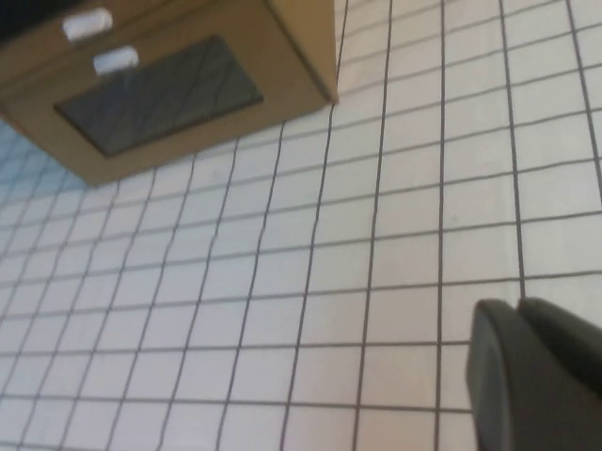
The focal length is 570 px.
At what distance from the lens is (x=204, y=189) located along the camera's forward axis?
20.35 inches

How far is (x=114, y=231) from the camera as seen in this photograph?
549mm

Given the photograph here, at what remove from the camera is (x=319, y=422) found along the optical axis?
34.8cm

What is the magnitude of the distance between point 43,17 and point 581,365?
46.2cm

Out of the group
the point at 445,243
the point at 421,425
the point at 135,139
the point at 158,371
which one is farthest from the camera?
the point at 135,139

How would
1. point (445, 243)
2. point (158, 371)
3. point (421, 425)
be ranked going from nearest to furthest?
point (421, 425)
point (445, 243)
point (158, 371)

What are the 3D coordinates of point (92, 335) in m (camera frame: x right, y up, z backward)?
(-0.171, -0.089, -0.486)

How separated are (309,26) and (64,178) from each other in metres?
0.345

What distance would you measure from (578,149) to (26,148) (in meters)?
0.640

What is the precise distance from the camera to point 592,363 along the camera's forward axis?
3.46 inches

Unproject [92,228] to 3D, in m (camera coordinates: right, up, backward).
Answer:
(-0.200, 0.003, -0.568)

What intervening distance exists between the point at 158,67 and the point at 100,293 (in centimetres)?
20.5

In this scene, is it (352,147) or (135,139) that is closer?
(352,147)

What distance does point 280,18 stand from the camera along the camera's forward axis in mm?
406

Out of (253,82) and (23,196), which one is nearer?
(253,82)

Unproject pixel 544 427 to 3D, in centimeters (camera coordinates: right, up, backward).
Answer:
(3.0, -2.4, -6.9)

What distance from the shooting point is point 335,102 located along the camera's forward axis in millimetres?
489

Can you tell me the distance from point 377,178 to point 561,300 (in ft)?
0.522

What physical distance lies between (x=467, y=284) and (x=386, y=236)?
0.069 m

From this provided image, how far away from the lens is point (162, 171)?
56.2cm

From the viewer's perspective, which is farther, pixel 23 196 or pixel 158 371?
pixel 23 196

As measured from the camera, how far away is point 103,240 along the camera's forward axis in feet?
1.804

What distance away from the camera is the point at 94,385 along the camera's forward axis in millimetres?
456
